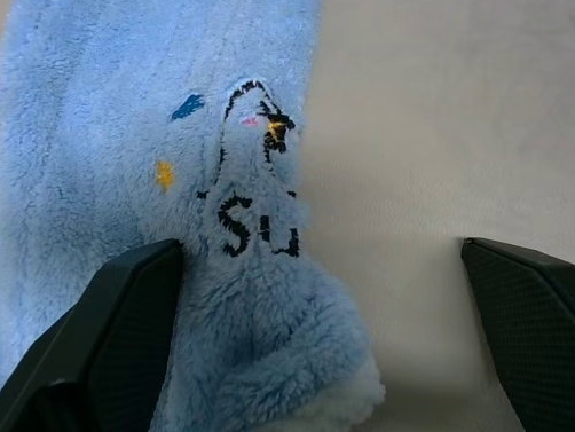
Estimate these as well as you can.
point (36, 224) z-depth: 3.9 inches
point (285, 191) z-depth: 4.0 inches
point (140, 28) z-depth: 5.1 inches
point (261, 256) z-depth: 3.5 inches
